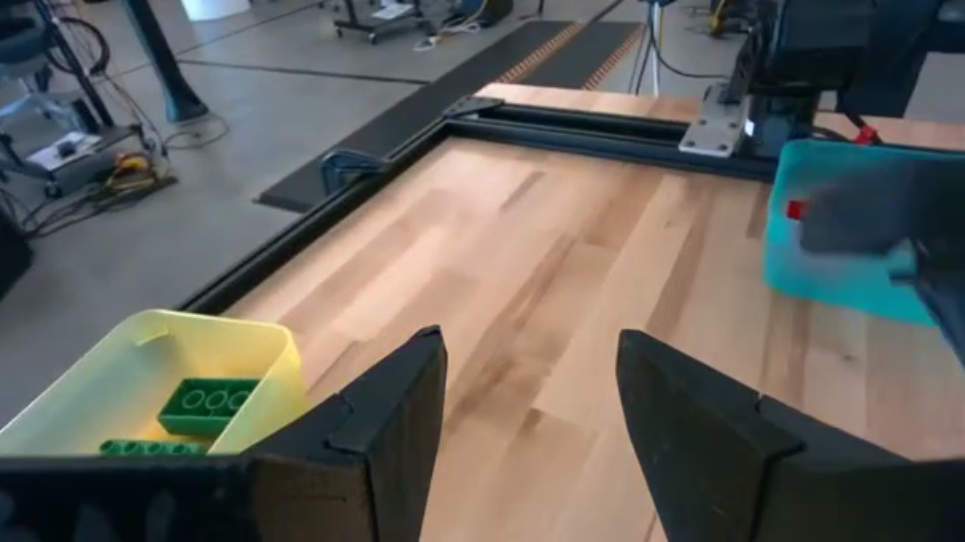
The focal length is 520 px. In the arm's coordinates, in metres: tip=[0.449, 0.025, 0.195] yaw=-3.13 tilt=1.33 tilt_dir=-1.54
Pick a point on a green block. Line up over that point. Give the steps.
Green block: pixel (207, 399)
Where the gripper would land: below the picture
Gap right in the picture ≈ -0.194 m
Gap up in the picture ≈ 0.136 m
Picture right, in the arm's axes = (cos(yaw), sin(yaw)) = (cos(-3.13), sin(-3.13)) = (-1.000, -0.012)
Picture up, in the arm's axes = (-sin(yaw), cos(yaw)) = (0.012, -1.000)
Move = gap right * picture right + gap up * picture up = -0.194 * (-1.000, -0.012) + 0.136 * (0.012, -1.000) = (0.196, -0.134) m
Target = tip + move = (0.449, 0.025) + (0.196, -0.134) = (0.645, -0.109) m
Distance to move = sqrt(0.196^2 + (-0.134)^2) = 0.237 m
Lined up before the move (within 0.02 m)? 0.237 >= 0.02, so no
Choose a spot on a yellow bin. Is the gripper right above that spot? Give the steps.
Yellow bin: pixel (166, 345)
Where the gripper would land: below the picture
Gap right in the picture ≈ -0.232 m
Gap up in the picture ≈ 0.170 m
Picture right, in the arm's axes = (cos(yaw), sin(yaw)) = (cos(-3.13), sin(-3.13)) = (-1.000, -0.012)
Picture up, in the arm's axes = (-sin(yaw), cos(yaw)) = (0.012, -1.000)
Move = gap right * picture right + gap up * picture up = -0.232 * (-1.000, -0.012) + 0.170 * (0.012, -1.000) = (0.234, -0.167) m
Target = tip + move = (0.449, 0.025) + (0.234, -0.167) = (0.683, -0.142) m
Distance to move = sqrt(0.234^2 + (-0.167)^2) = 0.287 m
Lined up (within 0.02 m)? 0.287 >= 0.02, so no
